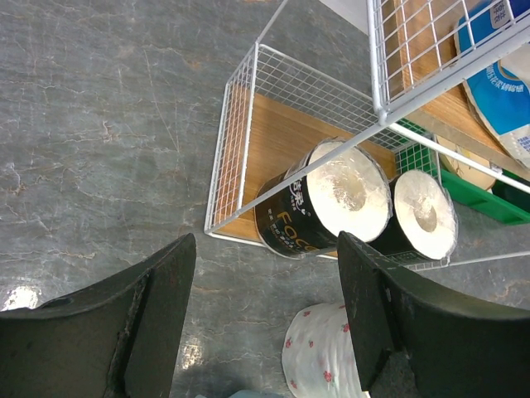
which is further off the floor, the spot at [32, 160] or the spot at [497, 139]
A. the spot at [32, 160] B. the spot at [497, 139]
B

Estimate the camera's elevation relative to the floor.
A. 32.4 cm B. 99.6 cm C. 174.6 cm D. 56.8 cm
A

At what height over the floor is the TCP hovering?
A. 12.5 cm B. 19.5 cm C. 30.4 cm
B

